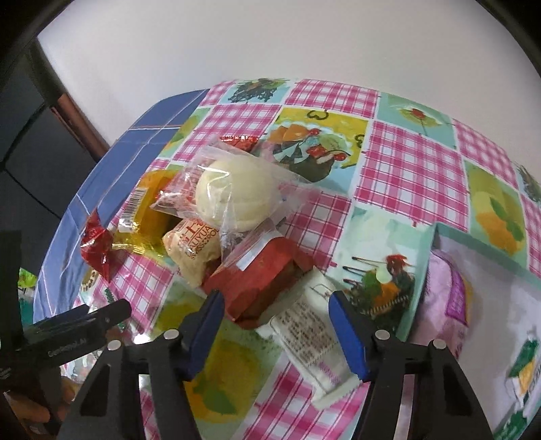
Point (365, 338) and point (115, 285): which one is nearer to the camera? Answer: point (365, 338)
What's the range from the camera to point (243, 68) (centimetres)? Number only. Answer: 29.2
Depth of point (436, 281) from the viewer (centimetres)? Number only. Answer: 9.7
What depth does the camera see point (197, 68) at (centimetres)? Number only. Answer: 32.0
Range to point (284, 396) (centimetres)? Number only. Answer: 11.7
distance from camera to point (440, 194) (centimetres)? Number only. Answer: 15.2
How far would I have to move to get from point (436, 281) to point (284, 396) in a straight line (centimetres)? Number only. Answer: 12.8
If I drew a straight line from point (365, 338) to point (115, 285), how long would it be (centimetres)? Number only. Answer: 25.1
